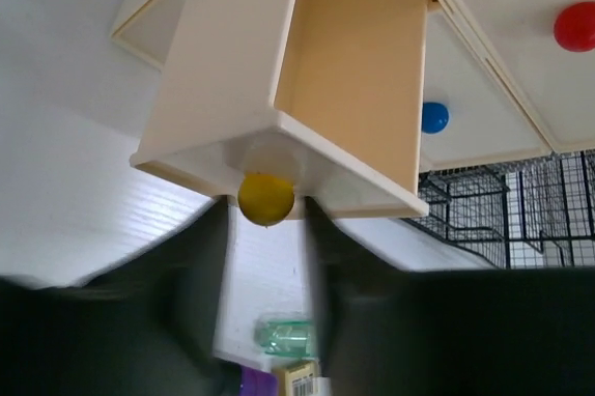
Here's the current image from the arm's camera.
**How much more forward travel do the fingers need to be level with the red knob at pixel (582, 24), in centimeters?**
~5 centimetres.

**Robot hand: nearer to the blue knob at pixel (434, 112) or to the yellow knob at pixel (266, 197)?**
The yellow knob.

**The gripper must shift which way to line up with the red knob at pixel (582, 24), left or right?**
Right.

